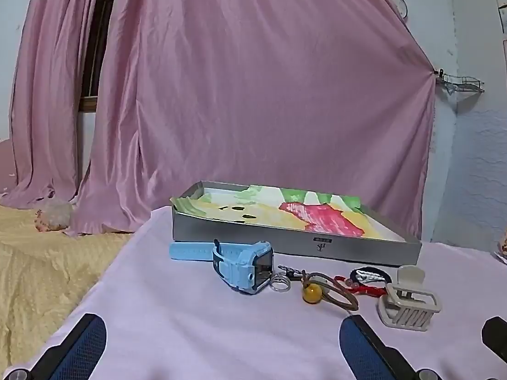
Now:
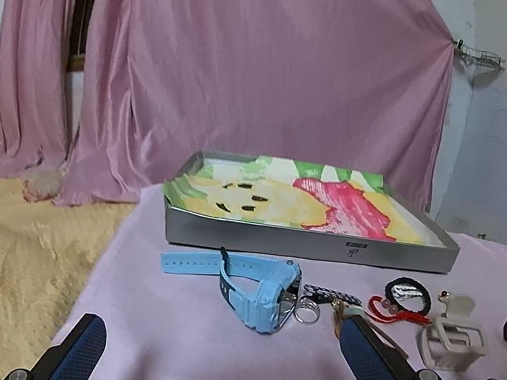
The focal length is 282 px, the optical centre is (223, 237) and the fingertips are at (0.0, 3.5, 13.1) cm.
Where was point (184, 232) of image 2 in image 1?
[187, 233]
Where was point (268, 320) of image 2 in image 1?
[246, 278]
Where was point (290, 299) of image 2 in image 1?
[266, 272]
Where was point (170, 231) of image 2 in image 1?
[176, 233]
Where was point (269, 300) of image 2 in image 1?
[246, 262]
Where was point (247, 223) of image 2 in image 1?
[234, 224]
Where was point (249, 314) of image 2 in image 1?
[233, 275]
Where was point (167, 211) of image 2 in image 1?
[174, 216]
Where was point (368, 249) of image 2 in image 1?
[334, 244]
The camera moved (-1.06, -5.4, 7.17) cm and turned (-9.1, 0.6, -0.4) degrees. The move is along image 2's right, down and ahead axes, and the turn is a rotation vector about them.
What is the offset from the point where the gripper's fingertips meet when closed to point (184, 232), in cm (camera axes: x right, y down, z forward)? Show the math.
Same point in image 1: (187, 233)
Lens distortion: small
Without the rotation = (187, 233) rotated by (9.1, -0.6, 0.4) degrees = (184, 187)
Disparity in y = 187 - 232 = -45 px
Pixels from centre = 187 - 237 = -50 px
Depth = (focal length * move down - pixels from centre * move ahead) / disparity = (282 * (-5.4) - (-50) * 7.17) / (-45) = (-1522.8 - (-358.5)) / (-45) = -1164.3 / (-45) = 25.9 cm
Right of the camera = (x - centre x) * depth / focal length = (184 - 223) * 25.9 / 282 = -3.6 cm
Down from the camera = (y - centre y) * depth / focal length = (232 - 237) * 25.9 / 282 = -0.5 cm
From the fingertips = (right, down, depth) - fingertips = (-3.6, -0.5, 25.9) - (0.0, 3.5, 13.1) = (-3.6, -4.0, 12.8) cm
Between the fingers? no
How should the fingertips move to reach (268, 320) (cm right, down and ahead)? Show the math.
Same point in image 1: (246, 278)
Lens distortion: small
Without the rotation = (246, 278) rotated by (9.1, -0.6, 0.4) degrees = (243, 233)
Disparity in y = 233 - 320 = -87 px
Pixels from centre = 233 - 237 = -4 px
Depth = (focal length * move down - pixels from centre * move ahead) / disparity = (282 * (-5.4) - (-4) * 7.17) / (-87) = (-1522.8 - (-28.68)) / (-87) = -1494.12 / (-87) = 17.2 cm
Right of the camera ~ 2.8 cm
Down from the camera ~ 5.2 cm
From the fingertips = (right, down, depth) - fingertips = (2.8, 5.2, 17.2) - (0.0, 3.5, 13.1) = (2.8, 1.7, 4.1) cm
Between the fingers? no
